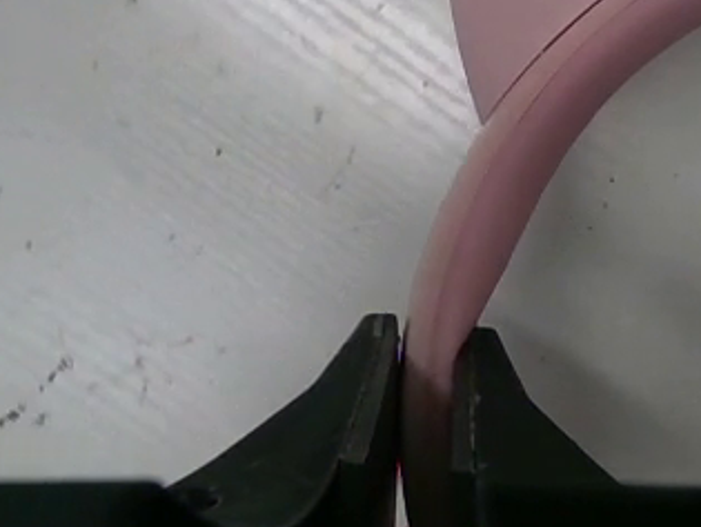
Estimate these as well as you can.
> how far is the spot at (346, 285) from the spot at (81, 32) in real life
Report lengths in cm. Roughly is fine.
9 cm
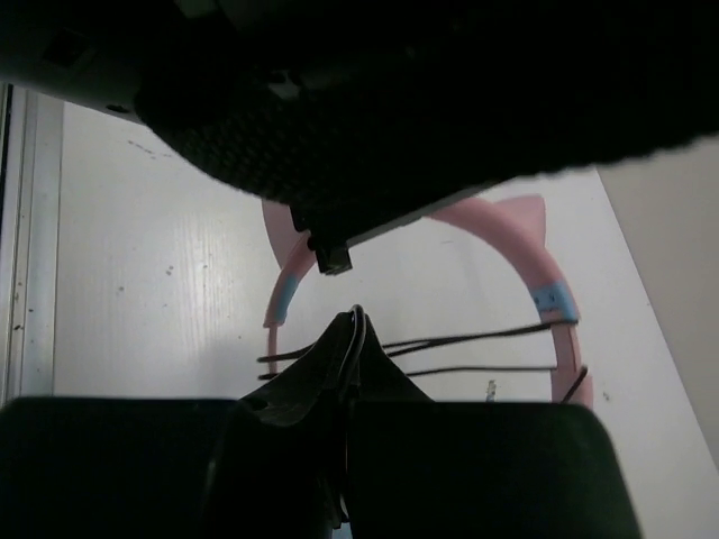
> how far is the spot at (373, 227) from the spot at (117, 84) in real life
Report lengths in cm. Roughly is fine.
9 cm
